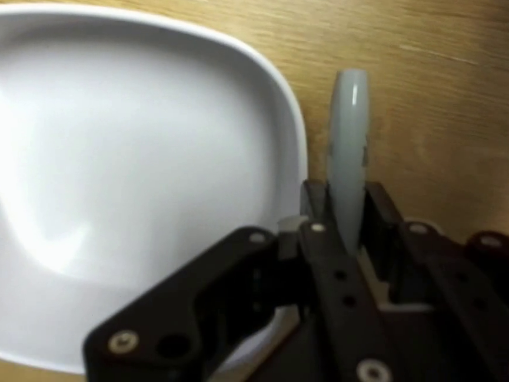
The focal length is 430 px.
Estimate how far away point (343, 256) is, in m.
0.106
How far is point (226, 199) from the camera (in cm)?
25.2
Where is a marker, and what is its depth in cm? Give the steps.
Location: (349, 126)
Endpoints: (328, 159), (365, 162)
Apparent span = √((365 − 328)² + (162 − 159)²) = 37 px
Physical span ≈ 1.3 cm
Distance = focal length × physical span / apparent span = 430 × 1.3 / 37 = 15.1 cm
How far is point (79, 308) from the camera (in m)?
0.246
